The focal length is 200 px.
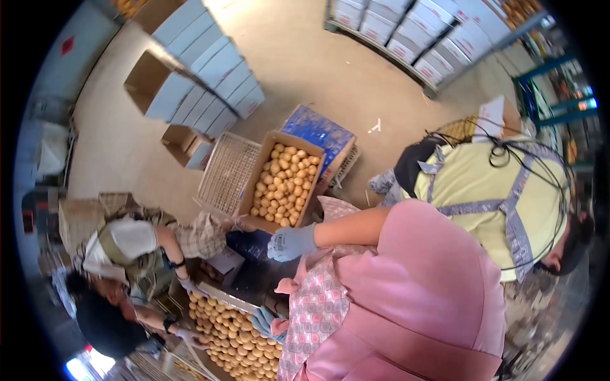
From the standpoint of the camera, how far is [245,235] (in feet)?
3.46

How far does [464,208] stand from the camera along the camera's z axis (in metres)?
0.38

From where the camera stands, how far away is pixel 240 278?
102.2cm

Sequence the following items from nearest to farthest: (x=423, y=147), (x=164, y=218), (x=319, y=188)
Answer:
(x=423, y=147) < (x=164, y=218) < (x=319, y=188)

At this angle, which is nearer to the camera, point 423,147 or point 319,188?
point 423,147

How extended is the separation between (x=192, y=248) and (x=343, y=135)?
93.8 centimetres

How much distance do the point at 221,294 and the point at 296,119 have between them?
3.100 feet

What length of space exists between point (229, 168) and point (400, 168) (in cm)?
99.8

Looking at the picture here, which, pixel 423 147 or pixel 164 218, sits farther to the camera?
pixel 164 218

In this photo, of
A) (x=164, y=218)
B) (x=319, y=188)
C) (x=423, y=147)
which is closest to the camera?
(x=423, y=147)

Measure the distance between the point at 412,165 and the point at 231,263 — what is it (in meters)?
0.92

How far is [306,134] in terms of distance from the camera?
1064 millimetres

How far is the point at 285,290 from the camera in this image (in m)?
0.34

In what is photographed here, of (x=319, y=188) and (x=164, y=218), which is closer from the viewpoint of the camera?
(x=164, y=218)

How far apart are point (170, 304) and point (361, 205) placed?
1.71 metres

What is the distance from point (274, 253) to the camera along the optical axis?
0.51 metres

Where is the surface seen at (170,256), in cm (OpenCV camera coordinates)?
(-54.1, 24.1, 58.0)

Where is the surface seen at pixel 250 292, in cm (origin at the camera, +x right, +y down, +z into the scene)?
(-36.1, 58.5, 101.7)

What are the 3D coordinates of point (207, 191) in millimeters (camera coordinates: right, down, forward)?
(-691, -15, 1177)

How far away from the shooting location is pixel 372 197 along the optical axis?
1418mm

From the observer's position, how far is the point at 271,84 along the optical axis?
53.33 inches

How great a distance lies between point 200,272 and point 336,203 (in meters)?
0.95

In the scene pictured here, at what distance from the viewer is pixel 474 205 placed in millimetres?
348
